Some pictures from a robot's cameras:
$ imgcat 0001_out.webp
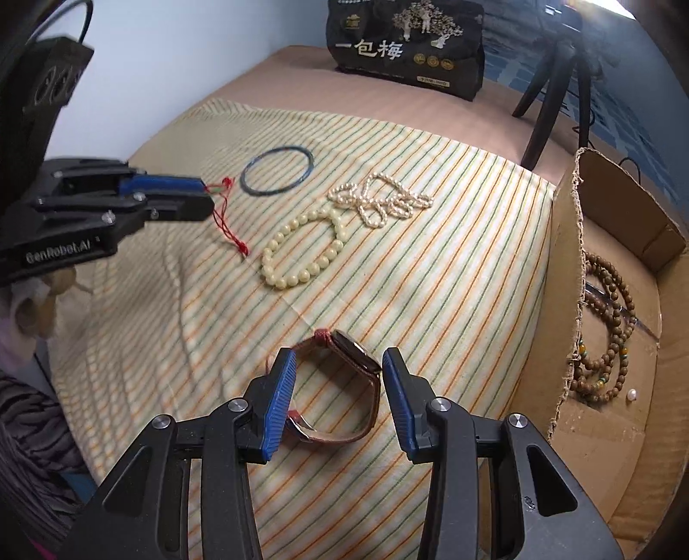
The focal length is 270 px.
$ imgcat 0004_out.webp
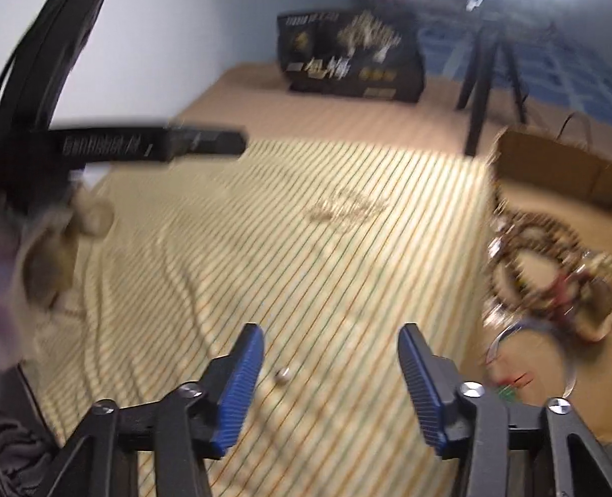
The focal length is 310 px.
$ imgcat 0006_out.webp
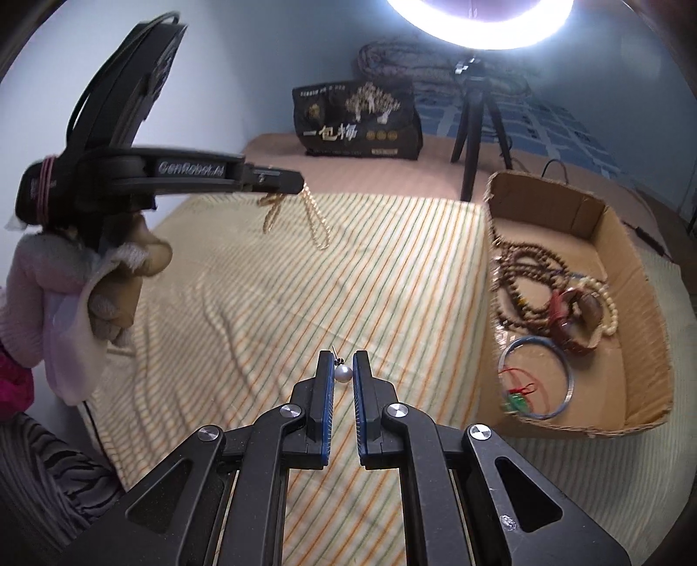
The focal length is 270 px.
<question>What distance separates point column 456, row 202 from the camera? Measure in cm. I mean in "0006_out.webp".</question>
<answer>30.9 cm</answer>
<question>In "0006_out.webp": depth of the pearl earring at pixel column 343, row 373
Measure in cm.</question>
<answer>11.8 cm</answer>
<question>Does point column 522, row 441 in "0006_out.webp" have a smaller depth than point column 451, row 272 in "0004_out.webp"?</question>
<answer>yes</answer>
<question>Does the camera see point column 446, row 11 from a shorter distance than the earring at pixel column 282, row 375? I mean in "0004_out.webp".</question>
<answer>no</answer>
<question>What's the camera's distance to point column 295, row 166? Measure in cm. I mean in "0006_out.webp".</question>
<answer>46.9 cm</answer>
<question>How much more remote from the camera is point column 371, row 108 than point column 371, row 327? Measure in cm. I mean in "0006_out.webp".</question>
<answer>15.1 cm</answer>
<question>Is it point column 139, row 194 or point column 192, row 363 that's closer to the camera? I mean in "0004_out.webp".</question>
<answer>point column 192, row 363</answer>
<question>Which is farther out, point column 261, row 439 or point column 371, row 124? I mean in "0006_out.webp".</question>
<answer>point column 371, row 124</answer>
